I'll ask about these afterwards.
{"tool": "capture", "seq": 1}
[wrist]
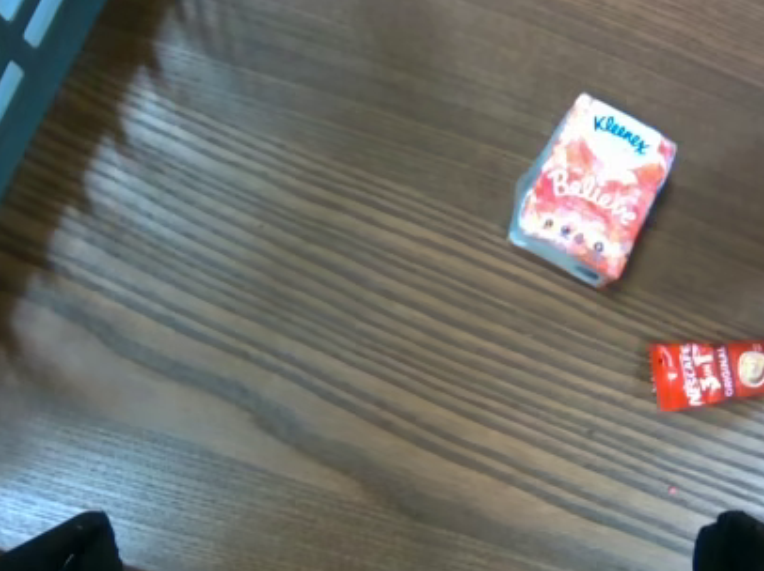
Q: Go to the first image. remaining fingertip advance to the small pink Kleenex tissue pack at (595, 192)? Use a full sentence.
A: Along the gripper's pointing direction, the small pink Kleenex tissue pack at (595, 192) lies ahead of the fingertips by 20.7 cm.
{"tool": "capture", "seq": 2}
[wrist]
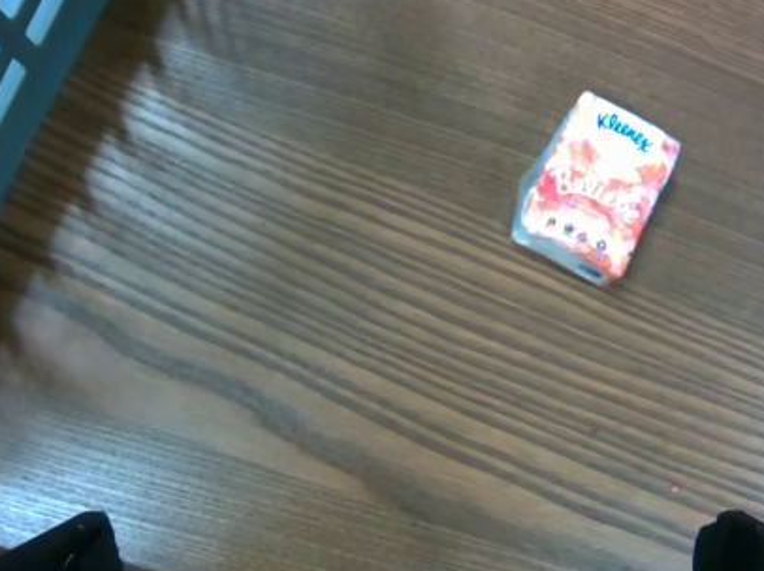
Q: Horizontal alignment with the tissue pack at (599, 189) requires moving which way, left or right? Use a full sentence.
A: Relative to the gripper, the tissue pack at (599, 189) is on the right.
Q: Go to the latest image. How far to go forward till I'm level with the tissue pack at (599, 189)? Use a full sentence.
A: The axial distance from the jaws to the tissue pack at (599, 189) is 20.7 cm.
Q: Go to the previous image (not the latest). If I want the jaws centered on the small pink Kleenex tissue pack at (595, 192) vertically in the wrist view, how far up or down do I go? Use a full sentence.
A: From the hand camera's perspective, the small pink Kleenex tissue pack at (595, 192) is offset from the gripper centerline by 0.6 cm up.
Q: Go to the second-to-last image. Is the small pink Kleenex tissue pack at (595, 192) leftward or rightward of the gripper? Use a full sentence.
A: Aligning the TCP with the small pink Kleenex tissue pack at (595, 192) requires a shift to the right.
